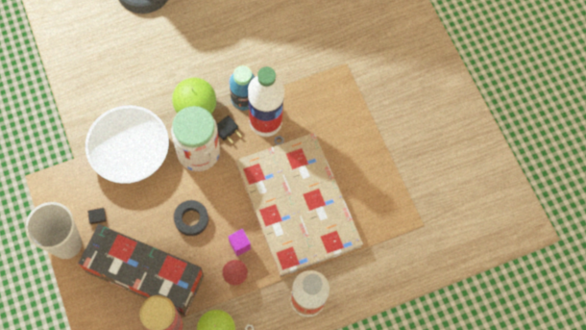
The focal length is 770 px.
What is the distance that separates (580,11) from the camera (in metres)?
2.519

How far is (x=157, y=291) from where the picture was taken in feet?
3.967

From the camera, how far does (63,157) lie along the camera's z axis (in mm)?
2273

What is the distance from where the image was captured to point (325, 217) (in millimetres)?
1314

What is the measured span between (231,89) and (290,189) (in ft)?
0.660

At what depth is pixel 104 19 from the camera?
4.789ft

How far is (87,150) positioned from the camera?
4.324 feet

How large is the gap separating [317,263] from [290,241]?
6.0cm

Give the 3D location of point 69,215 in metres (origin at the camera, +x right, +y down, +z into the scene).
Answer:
(-0.357, 0.080, 1.212)

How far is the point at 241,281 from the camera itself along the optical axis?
1.262 meters

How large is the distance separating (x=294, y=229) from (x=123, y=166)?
1.062ft

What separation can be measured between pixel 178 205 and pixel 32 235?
0.247m

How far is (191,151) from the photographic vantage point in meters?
1.262

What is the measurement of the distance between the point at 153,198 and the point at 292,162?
252 millimetres

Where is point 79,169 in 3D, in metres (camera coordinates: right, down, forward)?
(-0.380, 0.009, 1.349)

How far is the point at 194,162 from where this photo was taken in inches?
51.50

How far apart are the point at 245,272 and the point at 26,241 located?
114.8 cm

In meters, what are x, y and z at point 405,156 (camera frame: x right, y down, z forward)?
(0.200, -0.015, 1.385)
